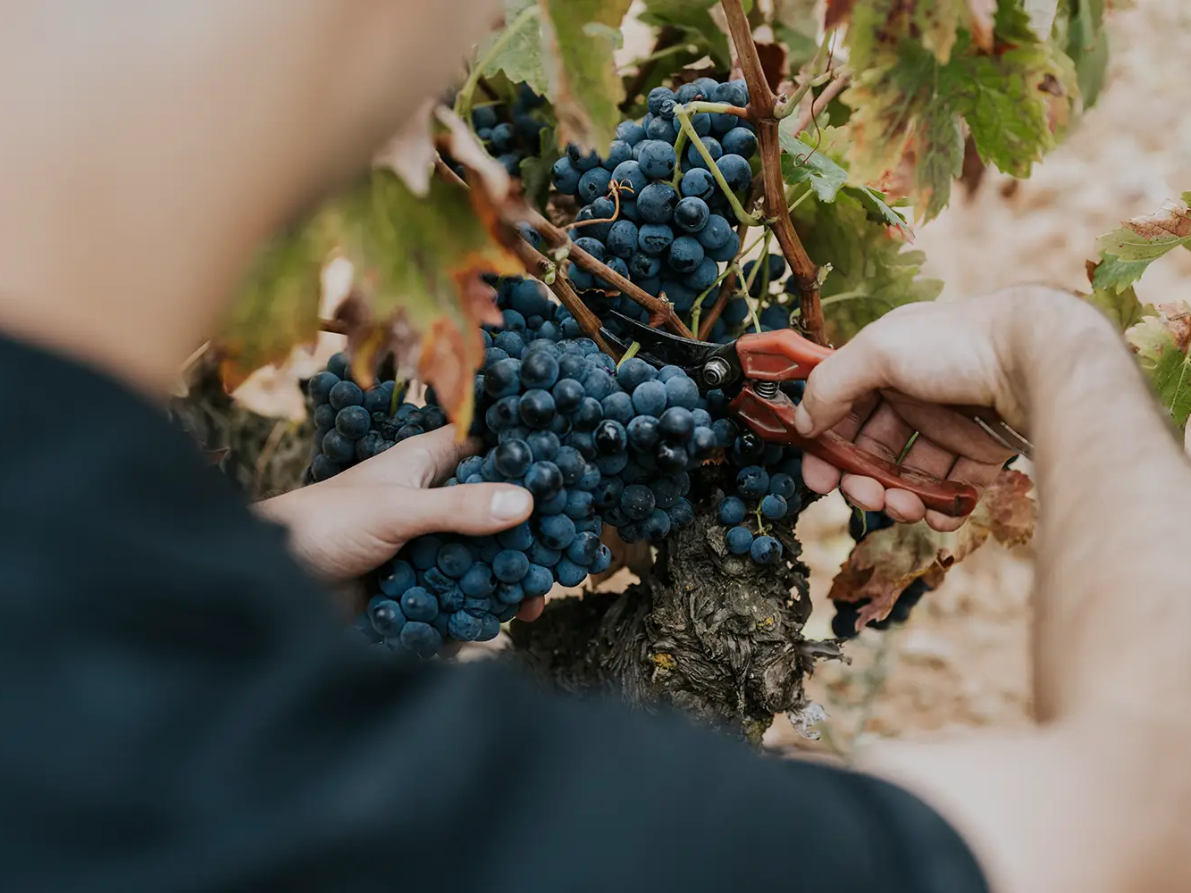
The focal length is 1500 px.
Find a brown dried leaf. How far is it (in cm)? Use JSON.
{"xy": [931, 547], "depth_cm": 78.8}
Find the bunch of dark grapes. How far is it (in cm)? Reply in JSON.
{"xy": [657, 204], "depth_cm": 67.9}
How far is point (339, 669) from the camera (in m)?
0.407
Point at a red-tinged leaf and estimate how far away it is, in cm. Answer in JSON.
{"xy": [421, 283], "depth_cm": 56.7}
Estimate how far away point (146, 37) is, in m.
0.393
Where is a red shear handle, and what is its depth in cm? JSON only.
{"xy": [851, 455], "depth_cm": 69.7}
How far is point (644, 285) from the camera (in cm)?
71.1
